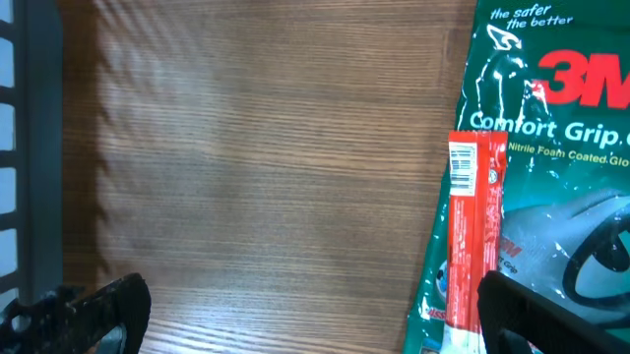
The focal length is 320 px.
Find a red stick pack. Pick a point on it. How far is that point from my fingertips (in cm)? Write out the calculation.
Where the fingertips would meet: at (312, 291), depth ≈ 9.5 cm
Red stick pack: at (477, 226), depth ≈ 19.1 cm
Forward = object depth − fingertip depth = 19.1 − 9.5 = 9.6 cm
Right of the fingertips ≈ 9.8 cm
Down from the fingertips ≈ -0.4 cm
Distance = √(forward² + right² + down²) = √(9.6² + 9.8² + (-0.4)²) = 13.7 cm
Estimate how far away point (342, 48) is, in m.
0.213
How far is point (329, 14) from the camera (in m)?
0.212
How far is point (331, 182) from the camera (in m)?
0.219
